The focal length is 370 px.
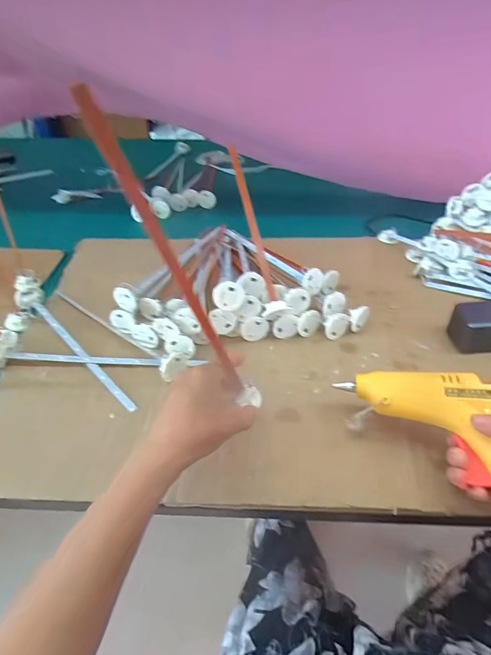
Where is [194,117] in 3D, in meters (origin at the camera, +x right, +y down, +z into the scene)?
(-0.153, -0.628, 1.098)

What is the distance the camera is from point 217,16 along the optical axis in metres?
0.730

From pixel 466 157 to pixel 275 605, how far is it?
3.480ft

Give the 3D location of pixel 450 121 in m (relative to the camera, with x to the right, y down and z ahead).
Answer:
(0.474, -0.479, 0.852)

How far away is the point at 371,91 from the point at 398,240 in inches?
14.22

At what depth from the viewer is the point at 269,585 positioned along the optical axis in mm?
505

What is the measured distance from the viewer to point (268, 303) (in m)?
0.490

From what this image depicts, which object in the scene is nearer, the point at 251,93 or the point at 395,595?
the point at 395,595

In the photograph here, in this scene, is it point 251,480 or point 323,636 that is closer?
point 251,480

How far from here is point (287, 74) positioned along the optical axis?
90.6 cm

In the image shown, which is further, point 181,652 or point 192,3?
point 181,652

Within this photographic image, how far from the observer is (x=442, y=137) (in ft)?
2.965

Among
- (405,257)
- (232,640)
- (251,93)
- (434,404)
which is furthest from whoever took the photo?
(251,93)

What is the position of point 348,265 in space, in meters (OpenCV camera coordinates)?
(0.184, -0.110, 0.657)

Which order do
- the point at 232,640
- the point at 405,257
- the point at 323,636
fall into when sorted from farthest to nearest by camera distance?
1. the point at 405,257
2. the point at 232,640
3. the point at 323,636

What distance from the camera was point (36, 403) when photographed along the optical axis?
450mm

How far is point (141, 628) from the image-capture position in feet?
3.026

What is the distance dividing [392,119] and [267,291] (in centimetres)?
68.9

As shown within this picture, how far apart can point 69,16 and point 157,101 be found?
0.317 metres

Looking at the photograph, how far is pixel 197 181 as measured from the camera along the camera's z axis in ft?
3.380

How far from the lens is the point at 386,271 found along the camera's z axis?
0.650 m

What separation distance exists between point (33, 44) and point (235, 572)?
1.337 metres

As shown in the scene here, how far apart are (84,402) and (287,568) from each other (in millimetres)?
367
